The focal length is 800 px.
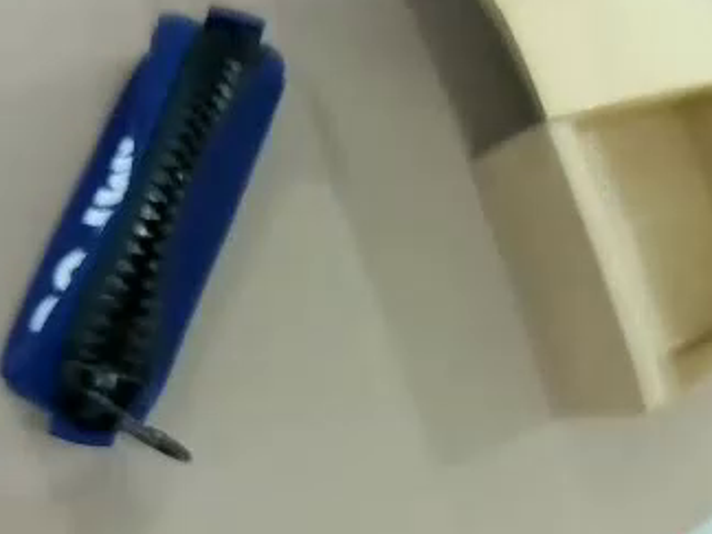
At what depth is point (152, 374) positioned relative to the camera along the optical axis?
33.9 cm

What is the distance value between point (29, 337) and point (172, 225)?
0.304 feet

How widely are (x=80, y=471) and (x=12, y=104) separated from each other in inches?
7.90

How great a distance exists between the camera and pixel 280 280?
0.45 metres

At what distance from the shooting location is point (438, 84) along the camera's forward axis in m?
0.53

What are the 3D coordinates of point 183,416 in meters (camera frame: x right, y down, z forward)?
(-0.090, 0.078, 0.407)

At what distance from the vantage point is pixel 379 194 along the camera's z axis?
1.599 ft

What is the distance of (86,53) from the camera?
42.2cm

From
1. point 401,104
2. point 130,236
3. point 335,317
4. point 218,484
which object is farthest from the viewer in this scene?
point 401,104

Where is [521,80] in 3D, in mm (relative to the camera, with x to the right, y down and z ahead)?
(121, -136, 561)

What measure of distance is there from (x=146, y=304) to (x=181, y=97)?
0.299 feet

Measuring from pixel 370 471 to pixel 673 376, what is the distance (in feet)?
0.72

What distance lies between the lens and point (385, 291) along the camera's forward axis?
1.561 ft

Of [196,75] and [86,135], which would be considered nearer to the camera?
[196,75]

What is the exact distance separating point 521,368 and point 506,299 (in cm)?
4.5

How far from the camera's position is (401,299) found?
48.0 cm

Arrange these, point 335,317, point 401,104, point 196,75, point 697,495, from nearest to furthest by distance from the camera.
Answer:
point 196,75
point 335,317
point 401,104
point 697,495

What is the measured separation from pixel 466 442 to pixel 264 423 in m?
0.13

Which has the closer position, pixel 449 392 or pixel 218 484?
pixel 218 484

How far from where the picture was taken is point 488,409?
49.4 centimetres

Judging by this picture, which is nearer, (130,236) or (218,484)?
(130,236)

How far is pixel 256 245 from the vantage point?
0.44 metres

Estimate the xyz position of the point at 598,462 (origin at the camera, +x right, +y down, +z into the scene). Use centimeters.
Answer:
(17.2, 13.1, 52.7)
